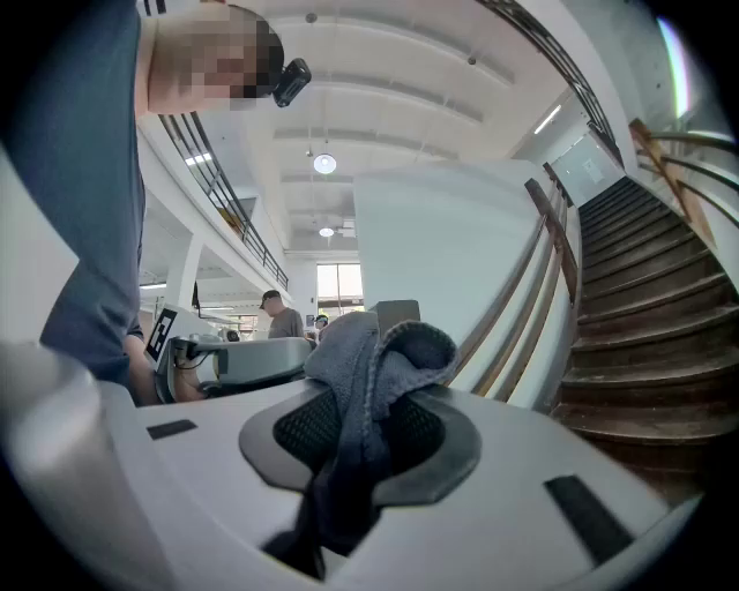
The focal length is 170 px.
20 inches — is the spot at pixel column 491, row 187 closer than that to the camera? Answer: No
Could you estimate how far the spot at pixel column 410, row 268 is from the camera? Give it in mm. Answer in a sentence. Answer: The estimated depth of the spot at pixel column 410, row 268 from the camera is 788 millimetres.
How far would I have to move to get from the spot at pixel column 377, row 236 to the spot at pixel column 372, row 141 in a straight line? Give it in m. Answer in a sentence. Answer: As the crow flies, the spot at pixel column 377, row 236 to the spot at pixel column 372, row 141 is 4.871 metres.
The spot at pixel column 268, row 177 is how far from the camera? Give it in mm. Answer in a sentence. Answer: Relative to the camera, the spot at pixel column 268, row 177 sits at a depth of 3890 millimetres.
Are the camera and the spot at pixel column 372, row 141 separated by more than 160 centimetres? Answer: Yes
